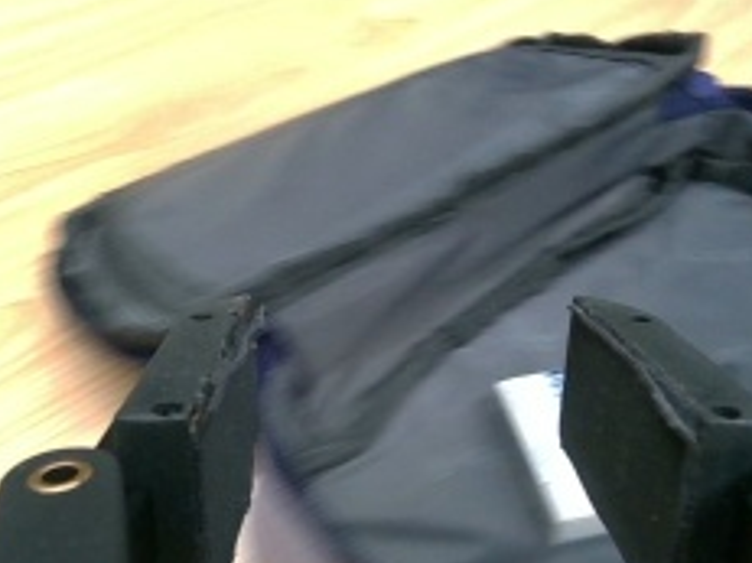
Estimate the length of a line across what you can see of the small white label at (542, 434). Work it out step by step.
Real size ≈ 4.6 cm
Edge pixels: (526, 374), (571, 537)
Size in the image = √((571 − 526)² + (537 − 374)²) = 169 px
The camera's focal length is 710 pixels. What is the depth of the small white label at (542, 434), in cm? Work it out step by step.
Distance from the camera = focal length × real size / size in the image = 710 × 4.6 / 169 = 19.3 cm
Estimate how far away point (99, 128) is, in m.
0.275
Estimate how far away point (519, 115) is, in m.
0.216
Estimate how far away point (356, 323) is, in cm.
18.6
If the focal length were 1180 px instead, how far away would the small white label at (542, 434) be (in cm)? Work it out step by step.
Distance from the camera = focal length × real size / size in the image = 1180 × 4.6 / 169 = 32.1 cm
